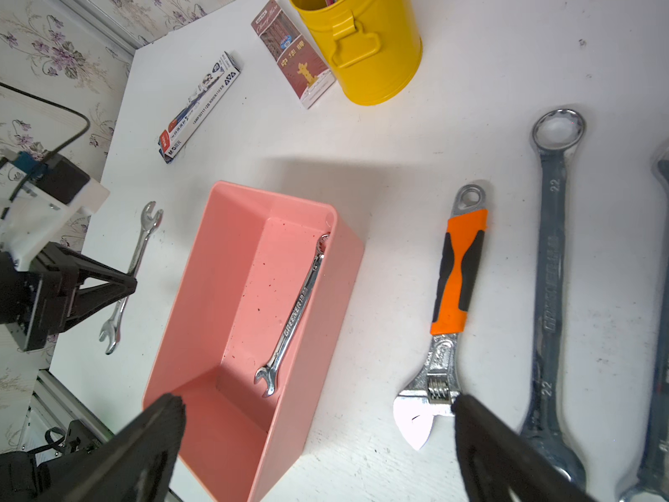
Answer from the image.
[request] distance from pixel (507, 265) to pixel (395, 208)? (in centimetres) Just the number.
[reply] 10.2
[request] In the actual world, pixel (196, 410) is how far from pixel (149, 356)? (in centimetres) Just the number.
[reply] 16.3
[request] Which one is more distant from the lens: pixel (149, 356) or pixel (547, 358)?
[reply] pixel (149, 356)
[request] Determine the distance from pixel (547, 358) to pixel (277, 213). (in centimetres) Just the number.
[reply] 25.9
[request] Could you check which is nearer to the camera, pixel (196, 410) or pixel (610, 345)?
[reply] pixel (610, 345)
[request] How far back from the lens is pixel (277, 213)? (in centimetres) Just the number.
[reply] 31.3
[request] Estimate the distance between the camera and pixel (507, 265). (in centimetres) Just the number.
[reply] 23.6
[request] Give the depth of pixel (395, 208) relative to the camera. (in centimetres) Just the number.
[reply] 28.2
